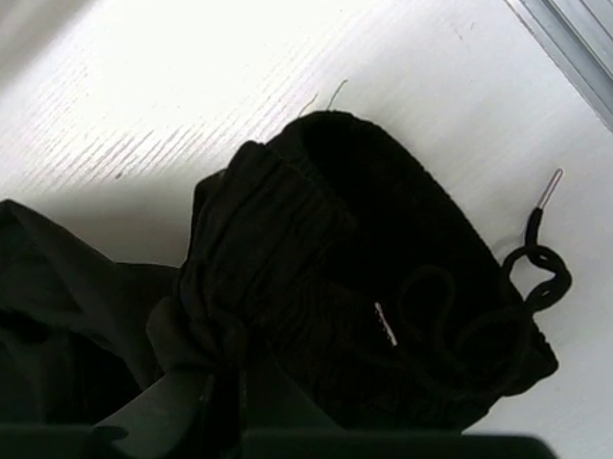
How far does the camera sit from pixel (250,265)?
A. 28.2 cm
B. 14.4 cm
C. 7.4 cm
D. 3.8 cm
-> B.
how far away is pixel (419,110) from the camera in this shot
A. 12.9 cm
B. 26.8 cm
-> B.
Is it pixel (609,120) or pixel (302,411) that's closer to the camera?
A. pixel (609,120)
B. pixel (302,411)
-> B.
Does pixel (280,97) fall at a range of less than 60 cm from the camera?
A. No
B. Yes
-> B.
